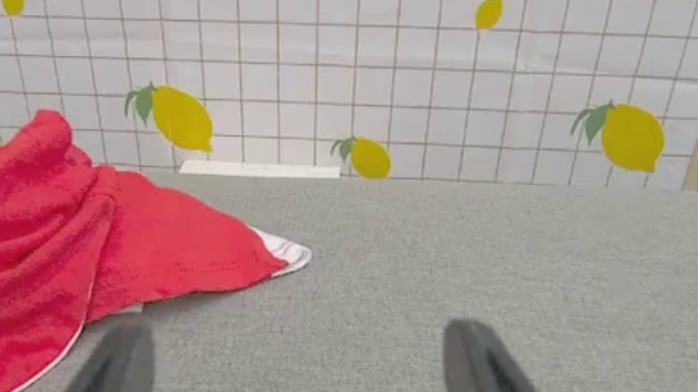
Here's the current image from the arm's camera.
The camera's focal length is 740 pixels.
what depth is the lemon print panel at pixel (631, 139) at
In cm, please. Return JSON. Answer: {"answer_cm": 93.5}
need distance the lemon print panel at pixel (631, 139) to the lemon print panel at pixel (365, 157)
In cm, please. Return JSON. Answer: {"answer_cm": 33.6}
